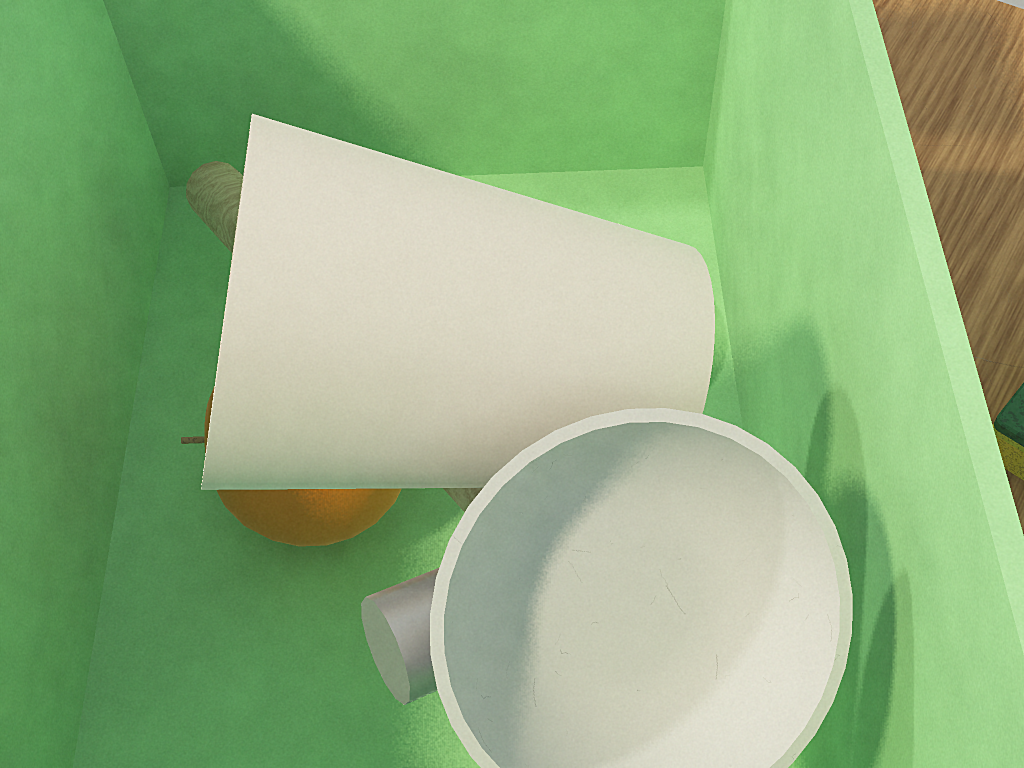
Where along the depth axis is the bowl at column 642, row 602, counting from the camera in inches? A rough figure will do. Answer in JSON. -> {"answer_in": 12}
Which of point column 802, row 230 and the cup at column 431, row 322 is at the front, depth-wise? Answer in JSON. -> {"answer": "cup at column 431, row 322"}
For my depth test, please say which of point column 915, row 363 and point column 49, row 622 is the farther object. Answer in JSON. -> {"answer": "point column 49, row 622"}
What's the camera's distance to point column 45, row 691 in inches? A rough figure will do. Answer in JSON. -> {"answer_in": 17}
What's the camera's distance to point column 65, row 710 in inches? A rough figure will do. Answer in JSON. -> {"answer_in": 17}
